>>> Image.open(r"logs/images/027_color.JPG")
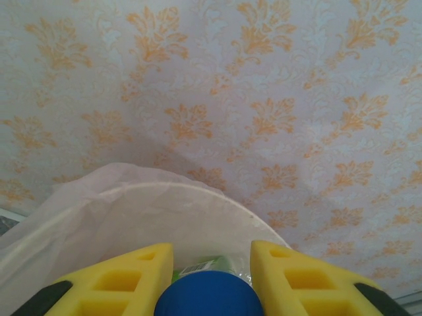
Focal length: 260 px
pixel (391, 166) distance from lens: 32.3 cm.
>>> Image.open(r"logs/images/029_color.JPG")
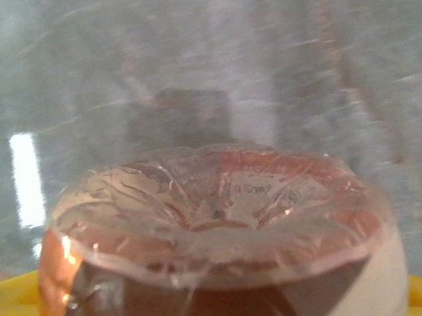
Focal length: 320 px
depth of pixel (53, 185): 9.3 cm.
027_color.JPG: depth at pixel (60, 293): 5.8 cm.
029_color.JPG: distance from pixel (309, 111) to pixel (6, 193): 9.2 cm.
